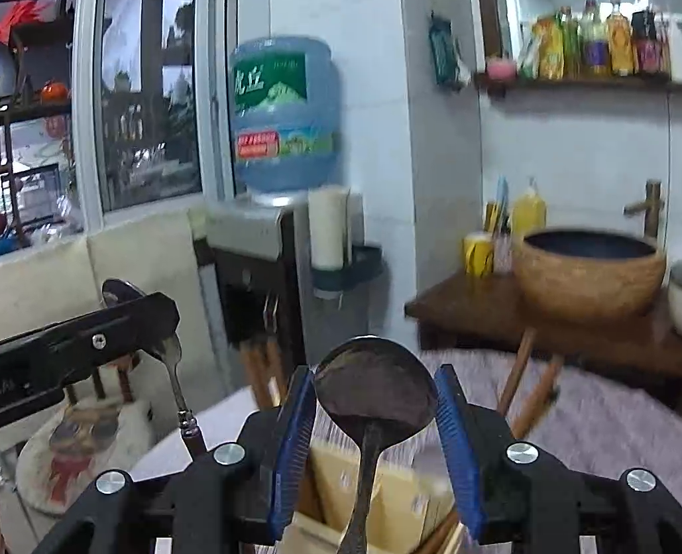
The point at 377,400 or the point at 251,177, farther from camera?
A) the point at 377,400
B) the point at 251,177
B
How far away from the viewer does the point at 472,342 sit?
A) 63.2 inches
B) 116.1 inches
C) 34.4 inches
C
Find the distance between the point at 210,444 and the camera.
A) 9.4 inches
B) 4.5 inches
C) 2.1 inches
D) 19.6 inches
D
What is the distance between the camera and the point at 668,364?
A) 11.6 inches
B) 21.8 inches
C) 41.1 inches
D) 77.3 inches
B
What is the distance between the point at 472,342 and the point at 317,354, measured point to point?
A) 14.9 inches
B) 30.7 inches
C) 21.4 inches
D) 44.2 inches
A
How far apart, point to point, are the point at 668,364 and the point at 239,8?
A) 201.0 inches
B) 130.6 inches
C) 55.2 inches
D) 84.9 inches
C
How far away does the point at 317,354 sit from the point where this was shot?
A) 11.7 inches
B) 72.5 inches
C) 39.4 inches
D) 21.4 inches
C
